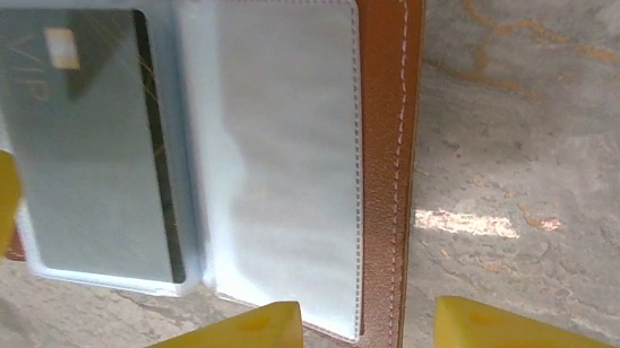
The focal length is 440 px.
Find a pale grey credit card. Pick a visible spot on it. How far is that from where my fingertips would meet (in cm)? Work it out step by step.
Where the fingertips would meet: pixel (368, 320), depth ≈ 9.3 cm
Pale grey credit card: pixel (79, 98), depth ≈ 12.5 cm
Ahead = object depth - fingertip depth = 12.5 - 9.3 = 3.2 cm
Right of the fingertips ≈ -8.2 cm
Down from the fingertips ≈ -5.1 cm
Straight-line distance = √(ahead² + right² + down²) = √(3.2² + (-8.2)² + (-5.1)²) = 10.2 cm
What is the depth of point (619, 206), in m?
0.128
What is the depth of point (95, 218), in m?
0.138
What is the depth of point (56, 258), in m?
0.146
